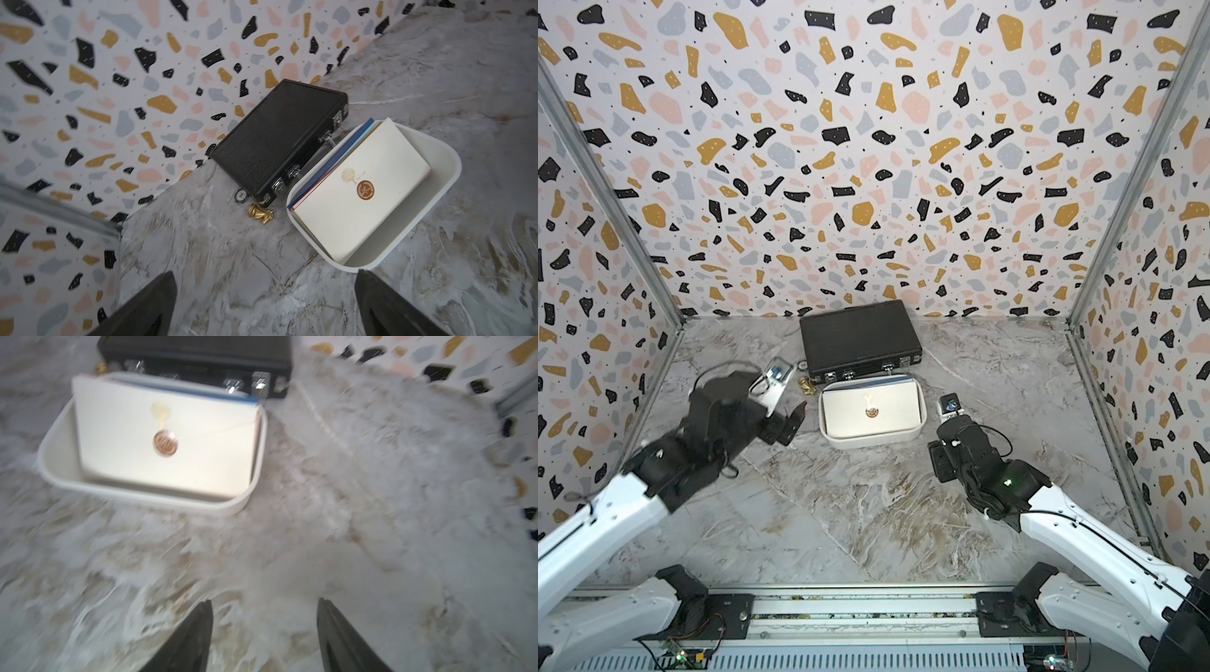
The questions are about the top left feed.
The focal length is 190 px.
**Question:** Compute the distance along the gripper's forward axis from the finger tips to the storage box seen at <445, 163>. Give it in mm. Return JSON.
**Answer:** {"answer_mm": 191}

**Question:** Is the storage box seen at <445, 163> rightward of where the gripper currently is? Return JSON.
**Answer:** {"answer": true}

